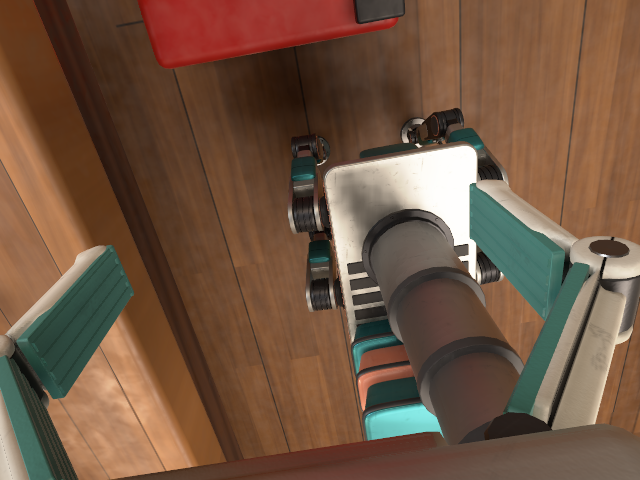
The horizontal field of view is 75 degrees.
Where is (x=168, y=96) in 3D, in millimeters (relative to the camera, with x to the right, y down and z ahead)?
(-455, -431, 1248)

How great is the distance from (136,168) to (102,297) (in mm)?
1317

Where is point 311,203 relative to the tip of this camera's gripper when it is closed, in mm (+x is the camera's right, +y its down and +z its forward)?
(-8, -80, 735)

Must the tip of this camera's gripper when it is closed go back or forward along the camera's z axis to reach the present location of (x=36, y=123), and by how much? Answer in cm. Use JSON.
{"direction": "forward", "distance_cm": 28.5}

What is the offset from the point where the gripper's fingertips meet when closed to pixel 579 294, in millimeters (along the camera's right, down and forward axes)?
(71, 13, -76)

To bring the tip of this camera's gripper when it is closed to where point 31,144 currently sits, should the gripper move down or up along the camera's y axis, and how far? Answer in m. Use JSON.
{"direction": "up", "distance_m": 0.105}

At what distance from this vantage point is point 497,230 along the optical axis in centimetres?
14.4

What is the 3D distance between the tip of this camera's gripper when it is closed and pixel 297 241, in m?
1.321

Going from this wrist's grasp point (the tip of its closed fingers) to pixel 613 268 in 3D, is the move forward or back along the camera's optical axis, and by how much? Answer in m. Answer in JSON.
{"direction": "back", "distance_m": 0.070}

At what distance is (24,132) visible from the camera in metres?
0.450

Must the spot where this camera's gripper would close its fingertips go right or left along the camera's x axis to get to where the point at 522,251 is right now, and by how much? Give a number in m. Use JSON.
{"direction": "right", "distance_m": 0.073}

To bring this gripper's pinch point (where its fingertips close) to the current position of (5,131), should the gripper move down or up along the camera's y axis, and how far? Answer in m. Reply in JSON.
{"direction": "up", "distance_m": 0.117}

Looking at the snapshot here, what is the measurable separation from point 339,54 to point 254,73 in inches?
10.08

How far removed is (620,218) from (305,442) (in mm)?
1631

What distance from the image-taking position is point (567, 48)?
1239 millimetres

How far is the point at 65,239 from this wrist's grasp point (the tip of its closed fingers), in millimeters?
451

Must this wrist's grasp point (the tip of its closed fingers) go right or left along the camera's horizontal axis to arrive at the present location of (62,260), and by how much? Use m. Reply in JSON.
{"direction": "left", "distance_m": 0.312}

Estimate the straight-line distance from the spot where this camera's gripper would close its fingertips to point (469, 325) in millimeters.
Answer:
455

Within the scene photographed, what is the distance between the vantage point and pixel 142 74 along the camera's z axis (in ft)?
3.994

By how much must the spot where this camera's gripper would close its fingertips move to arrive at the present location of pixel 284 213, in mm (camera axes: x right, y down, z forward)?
(-112, -92, 1267)
